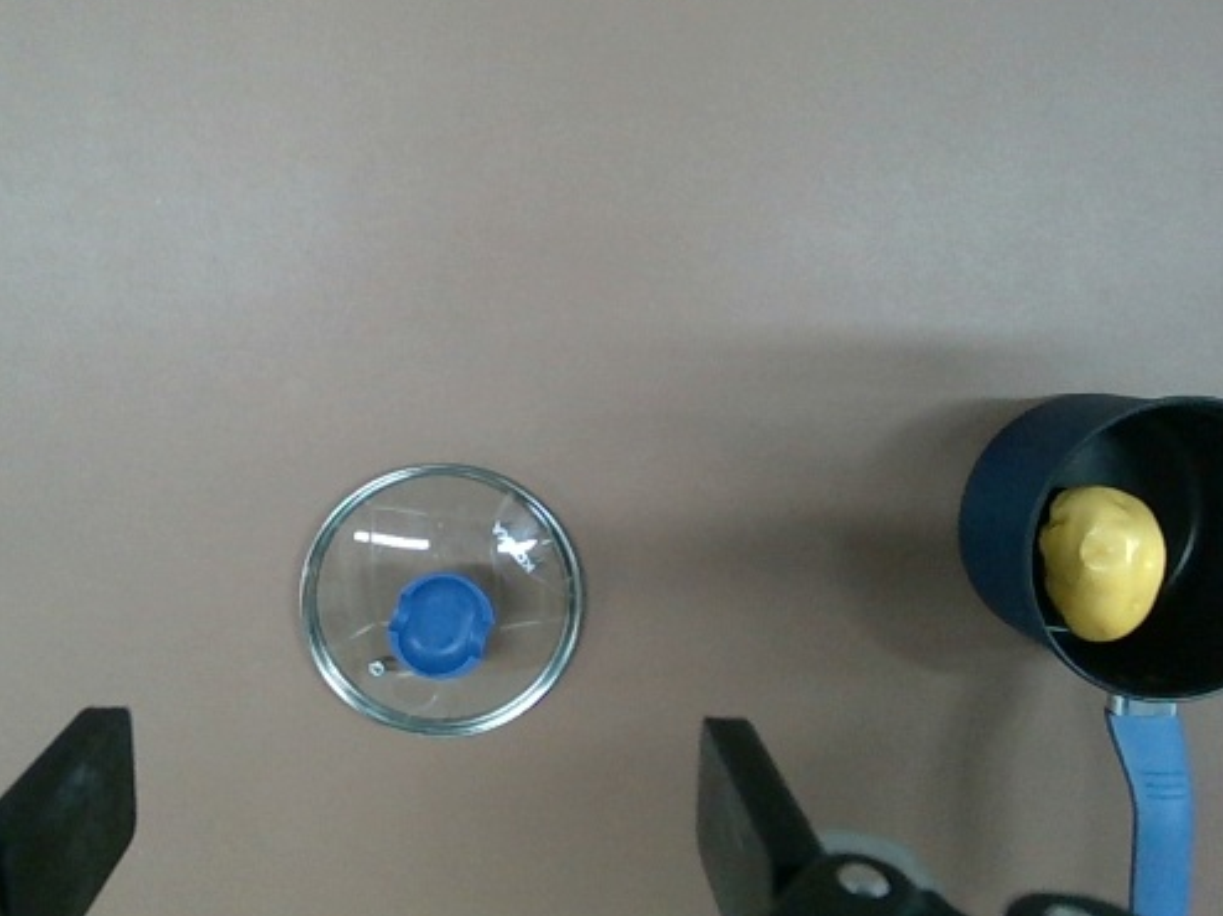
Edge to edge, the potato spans 0.064 meters.
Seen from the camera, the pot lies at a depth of 0.539 meters.
